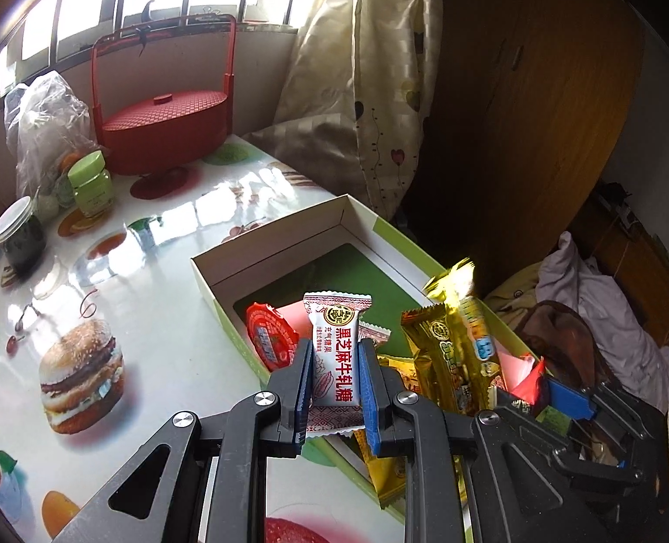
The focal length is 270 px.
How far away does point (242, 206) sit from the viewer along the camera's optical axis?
0.849 feet

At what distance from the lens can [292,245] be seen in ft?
0.74

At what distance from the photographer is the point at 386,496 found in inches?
3.37

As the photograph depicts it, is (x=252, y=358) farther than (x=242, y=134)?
No

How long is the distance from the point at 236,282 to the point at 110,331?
0.11m

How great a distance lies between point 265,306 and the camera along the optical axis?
0.14 m

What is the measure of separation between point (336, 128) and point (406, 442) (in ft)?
1.94

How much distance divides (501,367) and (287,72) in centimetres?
72.9

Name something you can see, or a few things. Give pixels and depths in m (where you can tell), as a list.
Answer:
- fruit-print table [160, 335]: 0.154 m
- plastic bag [46, 117]
- open green-and-white box [269, 252]: 0.211 m
- red lidded basket [164, 126]: 0.252 m
- red jelly cup [269, 335]: 0.140 m
- green jar [90, 182]

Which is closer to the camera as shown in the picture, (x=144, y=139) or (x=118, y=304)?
(x=118, y=304)

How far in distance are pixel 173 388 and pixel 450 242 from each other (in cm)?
93.1

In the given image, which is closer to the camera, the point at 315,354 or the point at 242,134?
the point at 315,354

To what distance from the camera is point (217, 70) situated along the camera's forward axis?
1.373 feet

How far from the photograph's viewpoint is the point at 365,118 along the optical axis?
1.676 feet

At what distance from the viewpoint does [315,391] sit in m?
0.10

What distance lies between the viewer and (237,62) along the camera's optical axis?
441 millimetres

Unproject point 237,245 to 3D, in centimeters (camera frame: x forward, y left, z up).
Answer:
(18.1, 6.9, 1.9)

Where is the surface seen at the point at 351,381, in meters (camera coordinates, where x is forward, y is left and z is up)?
(0.106, -0.007, -0.046)
